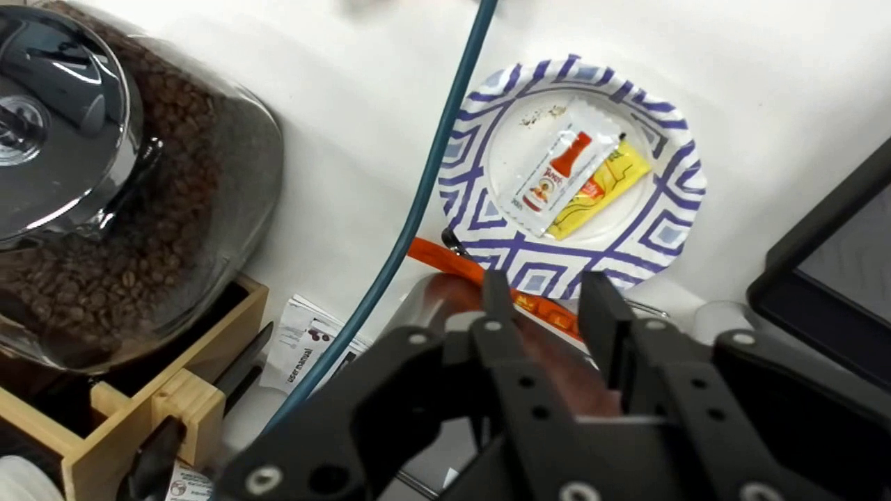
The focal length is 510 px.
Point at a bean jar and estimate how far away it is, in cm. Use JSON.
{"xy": [180, 229], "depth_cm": 29.7}
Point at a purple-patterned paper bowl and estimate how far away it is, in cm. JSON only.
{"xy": [672, 232], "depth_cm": 28.3}
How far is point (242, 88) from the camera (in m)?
0.366
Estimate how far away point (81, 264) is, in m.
0.288
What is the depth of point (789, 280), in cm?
30.1
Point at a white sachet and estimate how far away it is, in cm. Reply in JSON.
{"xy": [560, 168], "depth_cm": 31.7}
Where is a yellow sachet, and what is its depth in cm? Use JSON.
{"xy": [613, 180], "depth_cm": 30.8}
